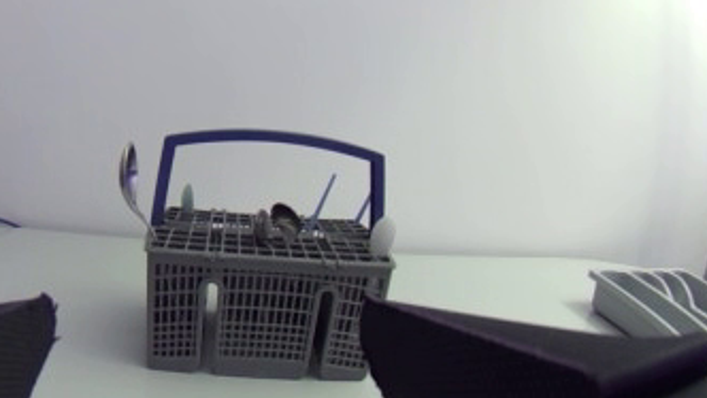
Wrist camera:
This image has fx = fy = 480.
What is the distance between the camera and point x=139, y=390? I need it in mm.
Point x=139, y=390 sits about 356 millimetres away.
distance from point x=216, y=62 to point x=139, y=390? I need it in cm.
Straight line: 53.3 centimetres.
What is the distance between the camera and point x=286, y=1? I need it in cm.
It's about 73.4 centimetres away.
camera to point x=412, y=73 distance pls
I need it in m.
Maybe 0.822 metres.
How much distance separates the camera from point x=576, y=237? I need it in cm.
Maybe 101.3 centimetres.
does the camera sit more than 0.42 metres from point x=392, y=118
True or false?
true
